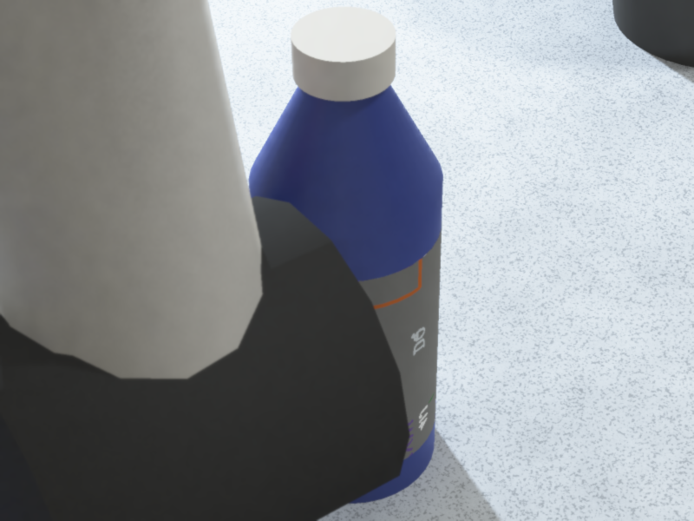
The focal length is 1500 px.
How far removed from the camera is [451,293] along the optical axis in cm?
59.2

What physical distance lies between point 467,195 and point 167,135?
0.405 m

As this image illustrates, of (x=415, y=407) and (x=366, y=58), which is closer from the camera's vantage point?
(x=366, y=58)

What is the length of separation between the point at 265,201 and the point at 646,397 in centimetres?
28.7

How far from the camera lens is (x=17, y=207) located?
0.805 feet

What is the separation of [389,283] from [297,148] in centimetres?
5.0

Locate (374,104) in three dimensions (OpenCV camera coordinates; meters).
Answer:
(0.008, -0.045, 0.430)

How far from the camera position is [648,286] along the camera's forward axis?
59.4cm

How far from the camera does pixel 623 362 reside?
561mm

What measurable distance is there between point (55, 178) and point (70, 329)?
0.029m

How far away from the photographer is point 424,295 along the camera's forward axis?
46.6cm

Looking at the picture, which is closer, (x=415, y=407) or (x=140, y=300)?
(x=140, y=300)

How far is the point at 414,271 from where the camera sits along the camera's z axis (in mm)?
454

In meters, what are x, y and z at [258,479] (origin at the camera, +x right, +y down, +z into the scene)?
(-0.016, 0.039, 0.267)

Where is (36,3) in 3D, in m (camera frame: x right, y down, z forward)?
(-0.047, -0.039, 0.228)

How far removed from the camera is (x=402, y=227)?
439 millimetres

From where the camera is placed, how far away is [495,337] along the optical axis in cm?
57.3

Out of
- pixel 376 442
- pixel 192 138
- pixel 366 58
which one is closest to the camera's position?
pixel 192 138

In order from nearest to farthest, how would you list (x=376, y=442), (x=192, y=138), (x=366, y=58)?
(x=192, y=138)
(x=376, y=442)
(x=366, y=58)

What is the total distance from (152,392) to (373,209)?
0.610 ft

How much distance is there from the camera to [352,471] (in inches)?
11.05

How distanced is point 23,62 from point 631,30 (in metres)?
0.537

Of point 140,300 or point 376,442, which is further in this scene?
point 376,442
